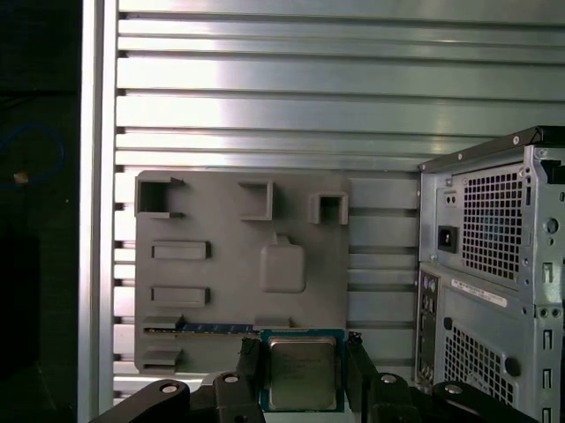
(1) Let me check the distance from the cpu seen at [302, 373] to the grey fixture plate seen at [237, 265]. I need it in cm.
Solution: About 21.3 centimetres.
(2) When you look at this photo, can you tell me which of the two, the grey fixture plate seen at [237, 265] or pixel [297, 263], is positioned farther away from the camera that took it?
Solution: The grey fixture plate seen at [237, 265].
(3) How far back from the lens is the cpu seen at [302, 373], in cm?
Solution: About 15.3 centimetres.
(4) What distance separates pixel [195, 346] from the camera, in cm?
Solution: About 35.9 centimetres.
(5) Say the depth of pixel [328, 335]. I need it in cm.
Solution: About 15.5 centimetres.
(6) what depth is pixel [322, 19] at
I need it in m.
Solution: About 0.363 metres.
